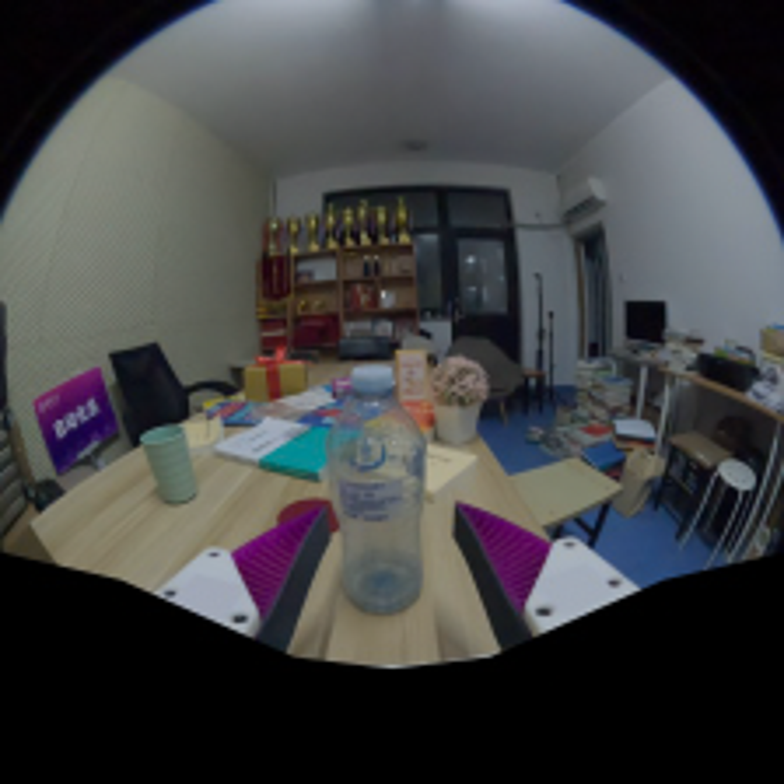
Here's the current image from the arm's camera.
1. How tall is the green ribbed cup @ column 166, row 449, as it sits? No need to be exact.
I'd say 109 mm.
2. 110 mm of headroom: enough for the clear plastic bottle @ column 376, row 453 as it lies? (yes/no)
no
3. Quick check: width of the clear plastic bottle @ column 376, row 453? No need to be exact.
Somewhere near 62 mm.
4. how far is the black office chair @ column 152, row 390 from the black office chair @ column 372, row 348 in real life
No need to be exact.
About 1718 mm, straight-line.
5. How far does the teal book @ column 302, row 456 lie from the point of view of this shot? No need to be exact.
Depth: 523 mm.
